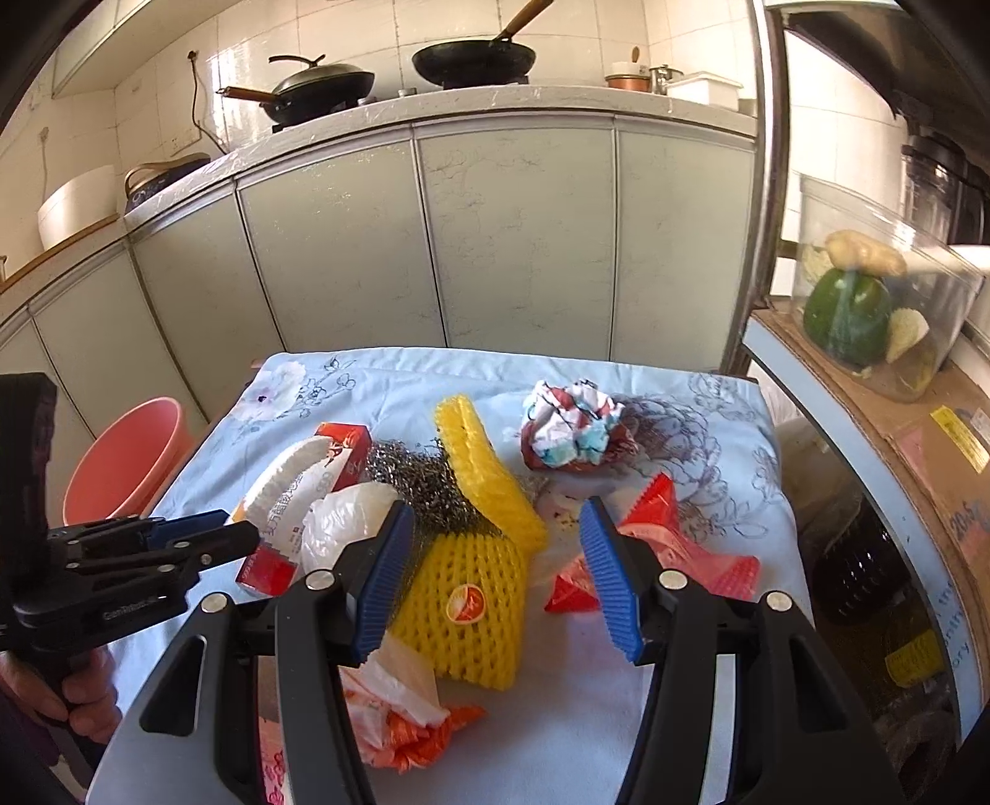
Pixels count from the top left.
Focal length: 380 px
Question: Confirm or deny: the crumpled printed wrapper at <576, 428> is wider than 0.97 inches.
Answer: yes

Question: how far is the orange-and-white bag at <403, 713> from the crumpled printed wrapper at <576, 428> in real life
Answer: ~6.8 inches

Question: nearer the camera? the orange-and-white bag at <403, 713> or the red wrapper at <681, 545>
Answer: I'd say the orange-and-white bag.

